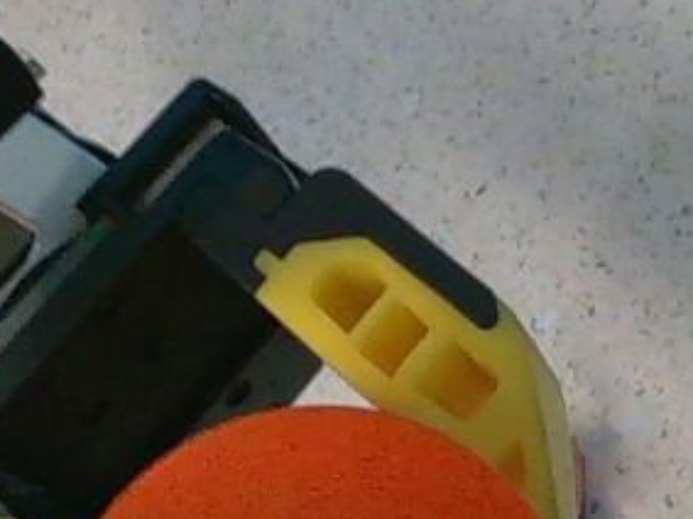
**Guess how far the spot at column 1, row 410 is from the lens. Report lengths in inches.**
6.3 in or so.

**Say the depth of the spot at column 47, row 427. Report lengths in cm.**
The camera is 16.9 cm from the spot at column 47, row 427.

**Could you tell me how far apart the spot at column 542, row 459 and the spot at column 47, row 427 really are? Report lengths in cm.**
Close to 8.4 cm.

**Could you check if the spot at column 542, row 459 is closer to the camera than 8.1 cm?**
no

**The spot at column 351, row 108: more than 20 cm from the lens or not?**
yes

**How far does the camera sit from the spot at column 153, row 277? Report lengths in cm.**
Depth: 16.9 cm.

